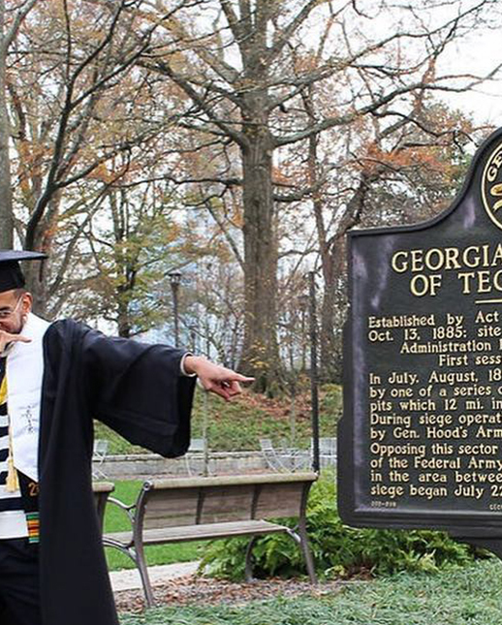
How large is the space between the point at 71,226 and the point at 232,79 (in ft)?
44.4

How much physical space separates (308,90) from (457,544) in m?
22.3

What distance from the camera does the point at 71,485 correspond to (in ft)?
14.3

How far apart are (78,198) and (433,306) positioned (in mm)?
33045

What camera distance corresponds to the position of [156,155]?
26954 millimetres

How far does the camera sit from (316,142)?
38802 mm

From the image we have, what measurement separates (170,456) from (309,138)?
107 ft

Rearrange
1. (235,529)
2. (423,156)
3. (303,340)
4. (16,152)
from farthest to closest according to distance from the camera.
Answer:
(303,340)
(423,156)
(16,152)
(235,529)

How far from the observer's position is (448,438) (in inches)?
161

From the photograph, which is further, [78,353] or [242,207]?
[242,207]

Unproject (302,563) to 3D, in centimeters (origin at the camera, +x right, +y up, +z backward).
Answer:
(43, -208, -1138)

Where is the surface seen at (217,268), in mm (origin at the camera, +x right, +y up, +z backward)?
(-1467, 1911, -60840)

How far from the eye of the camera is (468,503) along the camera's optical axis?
404cm

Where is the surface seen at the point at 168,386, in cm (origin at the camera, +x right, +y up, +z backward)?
(-26, -23, -440)

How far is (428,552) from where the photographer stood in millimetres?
11486

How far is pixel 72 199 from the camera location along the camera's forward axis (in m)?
37.8

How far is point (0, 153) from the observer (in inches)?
824

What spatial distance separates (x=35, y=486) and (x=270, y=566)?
725 cm

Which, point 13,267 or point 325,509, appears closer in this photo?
point 13,267

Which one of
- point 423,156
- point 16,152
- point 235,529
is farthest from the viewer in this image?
point 423,156

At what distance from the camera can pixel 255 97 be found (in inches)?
1110

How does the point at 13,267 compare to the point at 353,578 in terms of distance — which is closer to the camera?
the point at 13,267

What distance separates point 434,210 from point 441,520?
3762 cm
